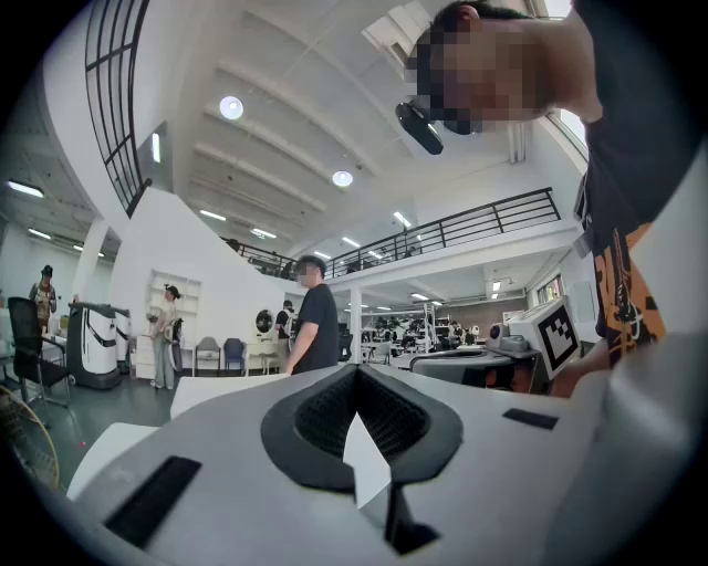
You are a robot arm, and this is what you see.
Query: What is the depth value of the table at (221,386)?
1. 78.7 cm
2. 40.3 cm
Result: 2. 40.3 cm
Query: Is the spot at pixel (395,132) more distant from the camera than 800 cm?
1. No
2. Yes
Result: 1. No
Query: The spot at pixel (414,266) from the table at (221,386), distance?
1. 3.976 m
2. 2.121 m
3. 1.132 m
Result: 1. 3.976 m
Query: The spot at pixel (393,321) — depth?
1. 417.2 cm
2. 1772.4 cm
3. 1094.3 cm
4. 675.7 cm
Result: 1. 417.2 cm
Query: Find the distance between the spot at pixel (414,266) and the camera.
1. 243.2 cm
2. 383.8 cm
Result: 2. 383.8 cm
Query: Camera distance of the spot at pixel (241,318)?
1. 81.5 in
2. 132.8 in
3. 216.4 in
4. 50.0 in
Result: 2. 132.8 in
